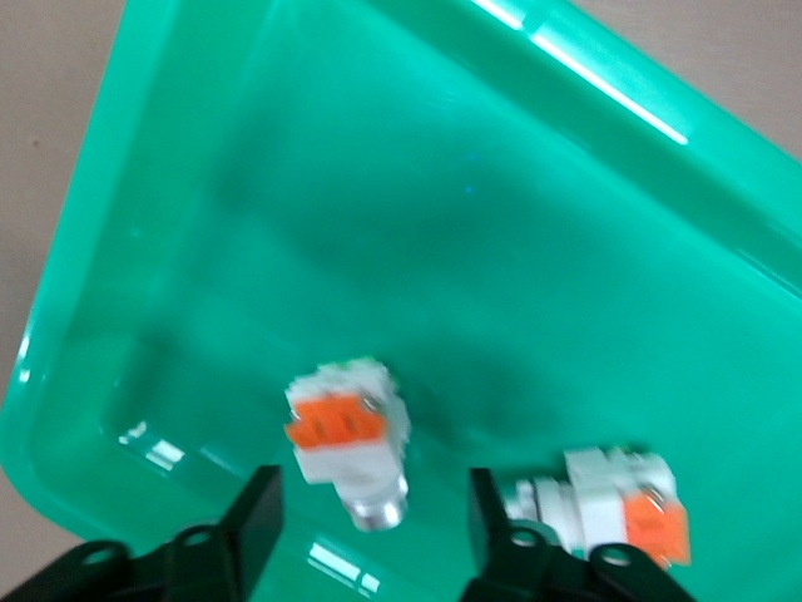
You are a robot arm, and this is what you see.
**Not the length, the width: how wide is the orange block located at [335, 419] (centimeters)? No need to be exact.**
2 cm

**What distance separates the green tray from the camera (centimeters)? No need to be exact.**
16 cm

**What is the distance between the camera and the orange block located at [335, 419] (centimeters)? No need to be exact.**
17 cm

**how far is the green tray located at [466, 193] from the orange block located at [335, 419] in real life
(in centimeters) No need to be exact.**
9 cm

